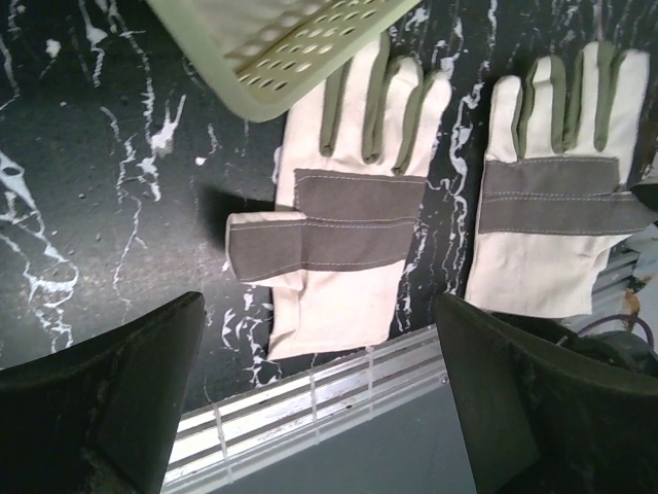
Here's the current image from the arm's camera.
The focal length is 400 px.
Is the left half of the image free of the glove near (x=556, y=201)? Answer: yes
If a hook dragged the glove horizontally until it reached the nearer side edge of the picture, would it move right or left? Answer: right
